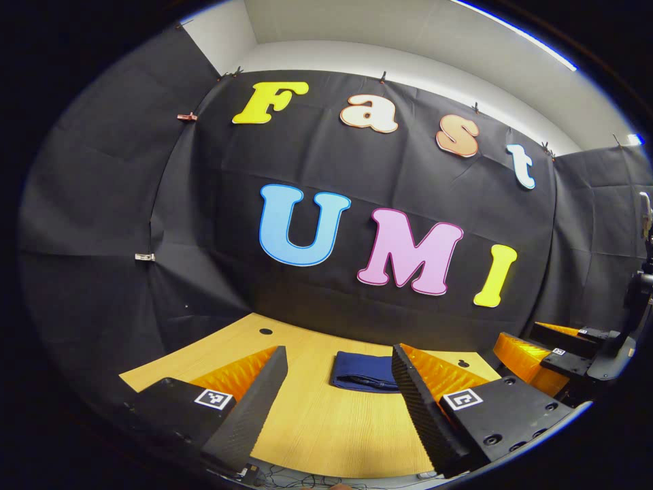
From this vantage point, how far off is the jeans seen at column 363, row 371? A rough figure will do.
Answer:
53 centimeters
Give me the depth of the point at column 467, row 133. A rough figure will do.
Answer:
73 centimeters
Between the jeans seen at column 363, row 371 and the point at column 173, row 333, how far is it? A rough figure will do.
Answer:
80 centimeters
